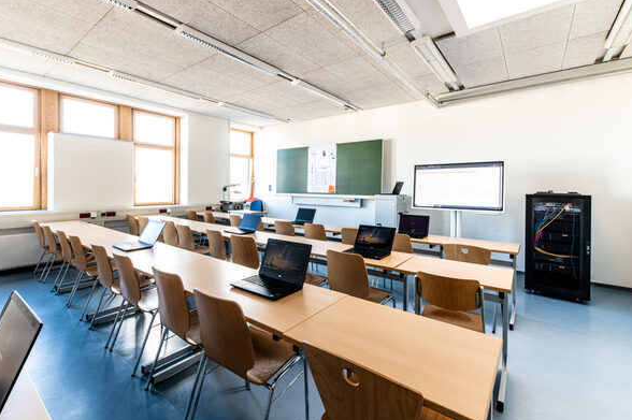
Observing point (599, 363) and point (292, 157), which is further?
point (292, 157)

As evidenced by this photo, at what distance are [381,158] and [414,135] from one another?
782mm

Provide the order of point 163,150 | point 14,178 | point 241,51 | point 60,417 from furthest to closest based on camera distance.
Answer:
point 163,150
point 14,178
point 241,51
point 60,417

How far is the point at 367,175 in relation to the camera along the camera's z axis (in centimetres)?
653

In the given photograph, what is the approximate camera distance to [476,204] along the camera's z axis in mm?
4758

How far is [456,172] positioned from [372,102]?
2.22 metres

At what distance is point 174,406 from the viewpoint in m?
1.98

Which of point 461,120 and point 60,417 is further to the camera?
point 461,120

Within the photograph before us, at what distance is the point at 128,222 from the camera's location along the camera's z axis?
18.4ft

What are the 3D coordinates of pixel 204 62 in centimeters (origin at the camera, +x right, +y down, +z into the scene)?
(-163, -215, 402)

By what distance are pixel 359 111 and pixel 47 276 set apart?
653 cm

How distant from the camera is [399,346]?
4.51 feet

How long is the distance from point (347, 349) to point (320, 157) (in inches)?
246

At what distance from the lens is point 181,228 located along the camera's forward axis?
13.9 ft

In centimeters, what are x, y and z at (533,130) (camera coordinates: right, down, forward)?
(345, -131, 494)

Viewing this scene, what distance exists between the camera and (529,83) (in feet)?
15.5

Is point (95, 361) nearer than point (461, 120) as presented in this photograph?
Yes

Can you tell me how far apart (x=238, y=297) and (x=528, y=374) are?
92.5 inches

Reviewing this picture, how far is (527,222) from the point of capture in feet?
14.5

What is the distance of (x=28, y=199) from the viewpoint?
4.79m

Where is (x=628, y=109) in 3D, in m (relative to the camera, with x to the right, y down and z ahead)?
(4.26, -1.42, 4.32)

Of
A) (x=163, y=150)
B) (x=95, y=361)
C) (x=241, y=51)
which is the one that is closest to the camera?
(x=95, y=361)

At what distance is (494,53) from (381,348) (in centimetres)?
420
